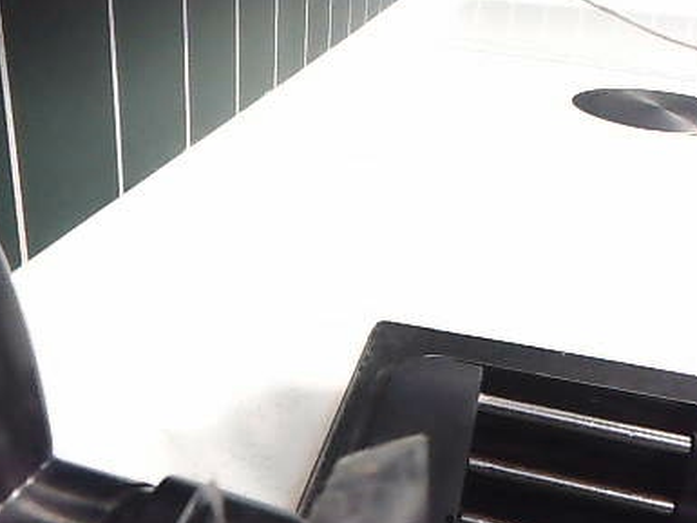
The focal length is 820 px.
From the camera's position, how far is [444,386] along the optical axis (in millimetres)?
345

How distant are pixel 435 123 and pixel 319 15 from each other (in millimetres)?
138

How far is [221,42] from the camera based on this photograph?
46.9cm

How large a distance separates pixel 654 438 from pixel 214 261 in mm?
237

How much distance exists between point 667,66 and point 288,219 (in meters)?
0.626

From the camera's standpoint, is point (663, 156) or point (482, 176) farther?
point (663, 156)

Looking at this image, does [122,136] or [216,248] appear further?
[216,248]

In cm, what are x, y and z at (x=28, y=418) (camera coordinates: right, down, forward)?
(-5.9, 2.9, 15.4)

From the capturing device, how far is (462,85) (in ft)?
2.783

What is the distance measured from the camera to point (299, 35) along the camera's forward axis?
2.042 ft

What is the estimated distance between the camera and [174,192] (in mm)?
414

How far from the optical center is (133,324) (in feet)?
1.257

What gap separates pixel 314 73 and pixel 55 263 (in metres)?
0.412

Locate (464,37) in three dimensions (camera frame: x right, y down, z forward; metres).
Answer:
(0.146, -0.283, 1.025)

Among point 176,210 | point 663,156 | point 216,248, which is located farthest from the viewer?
point 663,156

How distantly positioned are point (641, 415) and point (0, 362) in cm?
28.1

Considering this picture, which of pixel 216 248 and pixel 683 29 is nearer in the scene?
pixel 216 248

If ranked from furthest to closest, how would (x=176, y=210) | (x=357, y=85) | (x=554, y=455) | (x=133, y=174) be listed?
(x=357, y=85), (x=176, y=210), (x=133, y=174), (x=554, y=455)

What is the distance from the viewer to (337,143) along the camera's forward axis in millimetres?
653

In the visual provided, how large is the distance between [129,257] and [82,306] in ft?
0.140

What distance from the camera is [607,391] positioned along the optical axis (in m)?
0.357

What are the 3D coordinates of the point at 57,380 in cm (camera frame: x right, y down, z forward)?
(-11.5, 4.7, 32.7)

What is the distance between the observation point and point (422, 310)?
41.7 cm
